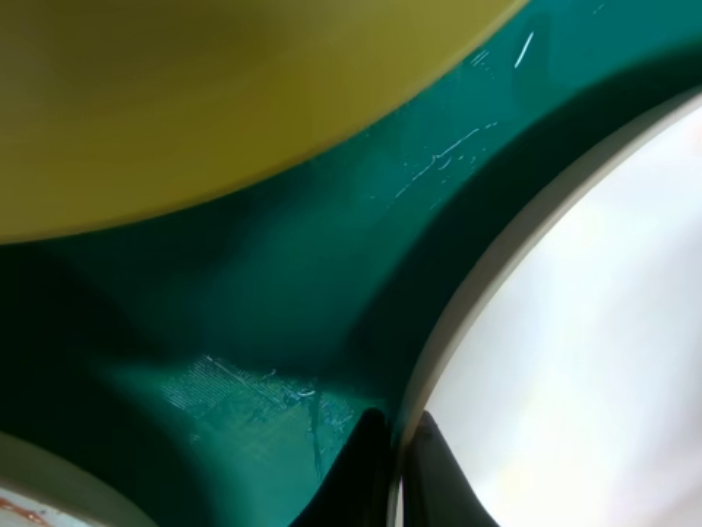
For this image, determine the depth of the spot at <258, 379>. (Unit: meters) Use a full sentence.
The estimated depth of the spot at <258, 379> from the camera is 0.099 meters.
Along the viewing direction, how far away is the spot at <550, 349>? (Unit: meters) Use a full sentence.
The camera sees the spot at <550, 349> at a depth of 0.103 meters.
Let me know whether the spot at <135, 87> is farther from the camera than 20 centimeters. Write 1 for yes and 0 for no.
0
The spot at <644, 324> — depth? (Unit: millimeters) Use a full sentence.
The spot at <644, 324> lies at roughly 106 millimeters from the camera.
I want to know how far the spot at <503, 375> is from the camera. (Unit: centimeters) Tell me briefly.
The spot at <503, 375> sits 10.3 centimeters from the camera.
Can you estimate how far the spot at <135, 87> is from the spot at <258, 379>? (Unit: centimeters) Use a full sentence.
In the real scene, the spot at <258, 379> and the spot at <135, 87> are separated by 5.8 centimeters, point to point.
